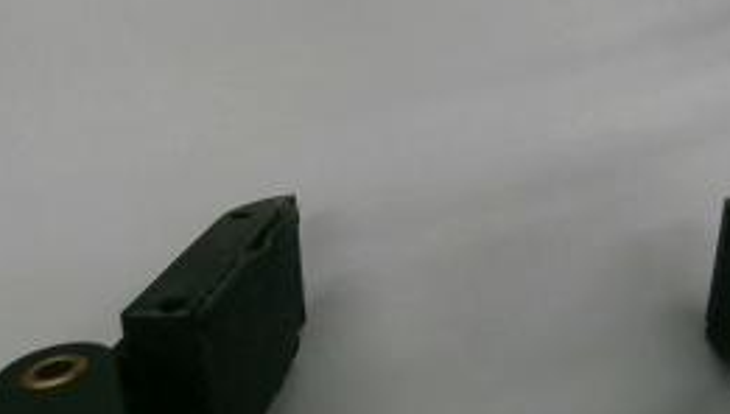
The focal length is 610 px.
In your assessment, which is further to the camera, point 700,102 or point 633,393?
point 700,102

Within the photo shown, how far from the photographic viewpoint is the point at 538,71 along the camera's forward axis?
0.131 metres

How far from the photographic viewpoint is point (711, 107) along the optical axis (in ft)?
0.396

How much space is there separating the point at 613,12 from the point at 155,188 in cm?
11.0

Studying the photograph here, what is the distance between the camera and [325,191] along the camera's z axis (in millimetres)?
123

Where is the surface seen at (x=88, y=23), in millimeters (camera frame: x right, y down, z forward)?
(-66, -44, 155)

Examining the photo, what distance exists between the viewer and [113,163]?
0.438ft

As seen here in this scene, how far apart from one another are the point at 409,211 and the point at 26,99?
91mm

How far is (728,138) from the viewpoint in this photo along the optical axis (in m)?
0.116

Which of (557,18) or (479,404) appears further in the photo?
(557,18)

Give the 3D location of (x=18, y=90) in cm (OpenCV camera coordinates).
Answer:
(-7.7, -2.6, 14.7)

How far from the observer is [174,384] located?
68 mm

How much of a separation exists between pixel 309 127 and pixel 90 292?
0.052 m

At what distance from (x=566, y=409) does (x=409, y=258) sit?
1.50 inches

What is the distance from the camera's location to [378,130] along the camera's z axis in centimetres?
12.9

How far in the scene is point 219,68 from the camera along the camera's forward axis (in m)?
0.143

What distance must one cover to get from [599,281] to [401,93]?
58mm

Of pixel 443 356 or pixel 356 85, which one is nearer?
pixel 443 356

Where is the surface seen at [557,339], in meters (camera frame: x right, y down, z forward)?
(0.034, 0.023, 0.102)

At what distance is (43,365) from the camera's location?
6.6cm
